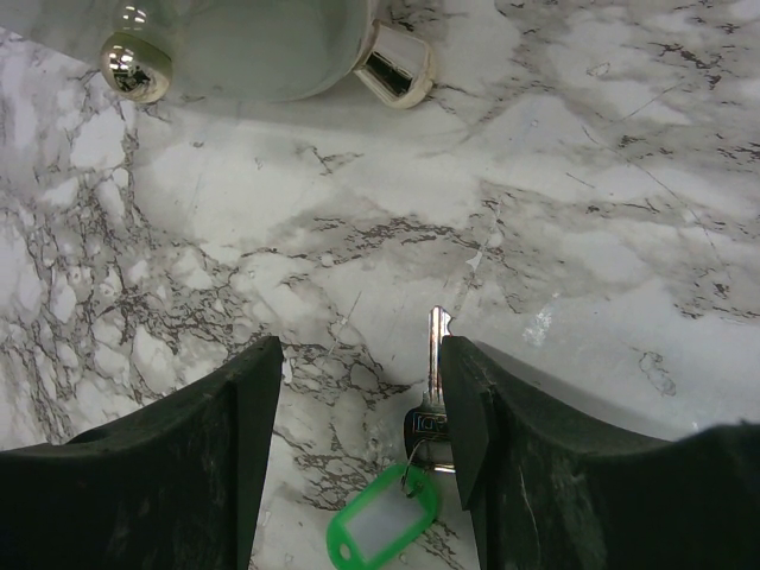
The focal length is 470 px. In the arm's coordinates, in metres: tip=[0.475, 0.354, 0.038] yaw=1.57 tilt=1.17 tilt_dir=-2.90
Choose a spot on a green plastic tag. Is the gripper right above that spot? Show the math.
Green plastic tag: pixel (386, 515)
Where the gripper would land: (388, 349)
Error right in the image ≈ -0.003 m
Error up in the image ≈ -0.056 m
Image right, in the arm's axes = (cos(yaw), sin(yaw)) = (cos(1.57), sin(1.57)) = (0.001, 1.000)
Image up, in the arm's axes = (-sin(yaw), cos(yaw)) = (-1.000, 0.001)
Move = error right * image right + error up * image up = -0.003 * (0.001, 1.000) + (-0.056) * (-1.000, 0.001) = (0.056, -0.003) m
Target = tip + move = (0.475, 0.354) + (0.056, -0.003) = (0.531, 0.351) m
Distance to move = sqrt(0.056^2 + (-0.003)^2) = 0.056 m
Lined up (within 0.02 m)? 0.056 >= 0.02, so no
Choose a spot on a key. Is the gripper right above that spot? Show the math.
Key: pixel (425, 428)
Where the gripper would land: (388, 349)
Error right in the image ≈ 0.013 m
Error up in the image ≈ -0.027 m
Image right, in the arm's axes = (cos(yaw), sin(yaw)) = (cos(1.57), sin(1.57)) = (0.001, 1.000)
Image up, in the arm's axes = (-sin(yaw), cos(yaw)) = (-1.000, 0.001)
Move = error right * image right + error up * image up = 0.013 * (0.001, 1.000) + (-0.027) * (-1.000, 0.001) = (0.027, 0.013) m
Target = tip + move = (0.475, 0.354) + (0.027, 0.013) = (0.502, 0.367) m
Distance to move = sqrt(0.027^2 + 0.013^2) = 0.030 m
Lined up (within 0.02 m)? 0.030 >= 0.02, so no
